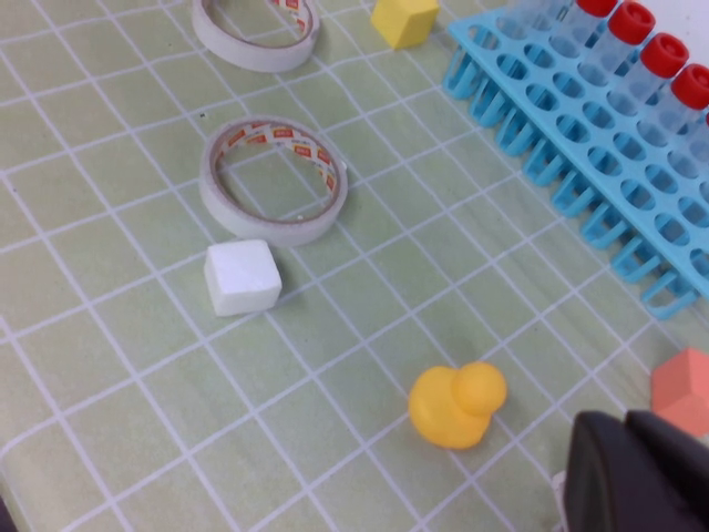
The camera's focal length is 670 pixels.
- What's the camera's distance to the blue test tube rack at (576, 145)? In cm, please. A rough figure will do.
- 48 cm.
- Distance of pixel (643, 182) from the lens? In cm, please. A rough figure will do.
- 48 cm.
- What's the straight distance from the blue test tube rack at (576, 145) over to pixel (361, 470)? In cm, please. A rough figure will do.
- 28 cm.
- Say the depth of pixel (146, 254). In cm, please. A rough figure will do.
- 39 cm.
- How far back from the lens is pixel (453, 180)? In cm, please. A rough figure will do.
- 50 cm.
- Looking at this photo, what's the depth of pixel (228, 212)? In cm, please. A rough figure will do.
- 40 cm.
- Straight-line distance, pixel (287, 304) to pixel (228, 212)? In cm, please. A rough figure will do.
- 7 cm.
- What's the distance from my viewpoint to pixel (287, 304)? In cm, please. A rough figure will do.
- 40 cm.
